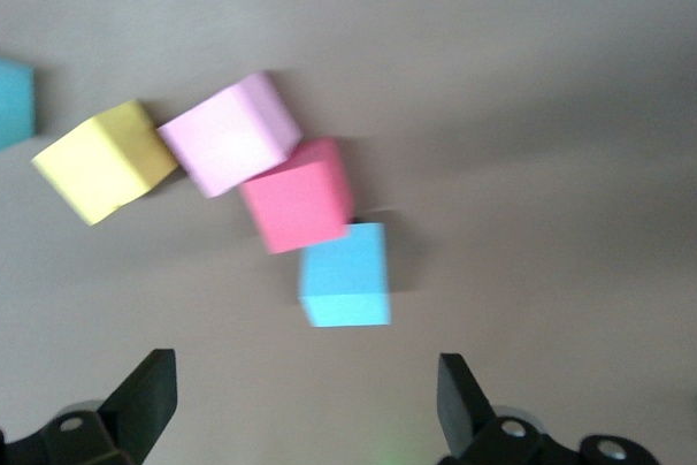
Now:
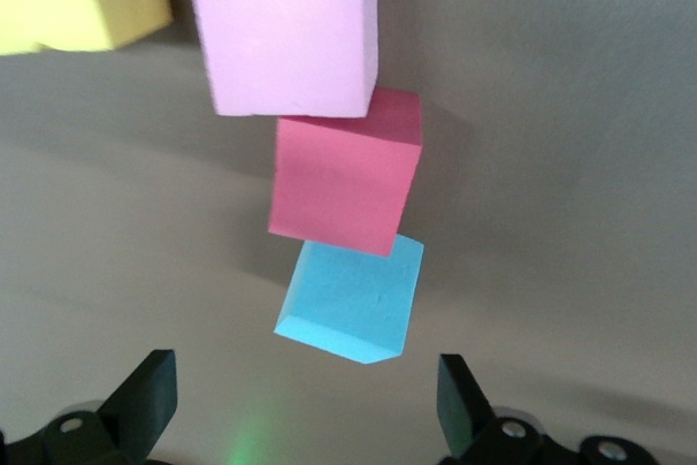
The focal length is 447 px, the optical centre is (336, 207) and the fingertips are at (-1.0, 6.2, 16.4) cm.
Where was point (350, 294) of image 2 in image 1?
[341, 271]
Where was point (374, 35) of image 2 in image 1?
[282, 116]
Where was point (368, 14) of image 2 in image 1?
[265, 109]
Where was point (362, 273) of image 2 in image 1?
[343, 255]
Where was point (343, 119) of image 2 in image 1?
[278, 167]
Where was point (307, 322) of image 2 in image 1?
[322, 297]
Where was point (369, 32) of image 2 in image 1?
[271, 117]
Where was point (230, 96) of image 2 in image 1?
[214, 185]
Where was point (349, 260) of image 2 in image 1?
[330, 251]
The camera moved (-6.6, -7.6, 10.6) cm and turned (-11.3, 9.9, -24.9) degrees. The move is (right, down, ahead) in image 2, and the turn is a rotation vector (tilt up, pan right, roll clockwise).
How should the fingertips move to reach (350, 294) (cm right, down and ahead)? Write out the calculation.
In image 1: (341, 271)
Lens distortion: small
Without the rotation = (341, 271) rotated by (11.3, -9.9, 24.9) degrees = (257, 165)
Shift in y = 165 - 294 = -129 px
Pixels from centre = 165 - 207 = -42 px
Depth = (focal length · move down - pixels from centre · move ahead) / shift = (447 · (-7.6) - (-42) · 10.6) / (-129) = (-3397.2 - (-445.2)) / (-129) = -2952 / (-129) = 22.9 cm
Right of the camera = (x - centre x) · depth / focal length = (350 - 336) · 22.9 / 447 = 0.7 cm
Down from the camera = (y - centre y) · depth / focal length = (294 - 207) · 22.9 / 447 = 4.5 cm
From the fingertips = (right, down, depth) - fingertips = (0.7, 4.5, 22.9) - (-1.0, 6.2, 16.4) = (1.7, -1.7, 6.5) cm
Is that point where the fingertips would close? no
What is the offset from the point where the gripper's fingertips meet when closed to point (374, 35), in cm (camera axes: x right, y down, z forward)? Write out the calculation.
In image 1: (282, 116)
Lens distortion: small
Without the rotation = (282, 116) rotated by (11.3, -9.9, 24.9) degrees = (266, -16)
Shift in x = 266 - 374 = -108 px
Pixels from centre = 266 - 336 = -70 px
Depth = (focal length · move right - pixels from centre · move ahead) / shift = (447 · (-6.6) - (-70) · 10.6) / (-108) = (-2950.2 - (-742)) / (-108) = -2208.2 / (-108) = 20.4 cm
Right of the camera = (x - centre x) · depth / focal length = (374 - 336) · 20.4 / 447 = 1.7 cm
Down from the camera = (y - centre y) · depth / focal length = (35 - 207) · 20.4 / 447 = -7.8 cm
From the fingertips = (right, down, depth) - fingertips = (1.7, -7.8, 20.4) - (-1.0, 6.2, 16.4) = (2.7, -14.0, 4.0) cm
Is that point where the fingertips would close? no
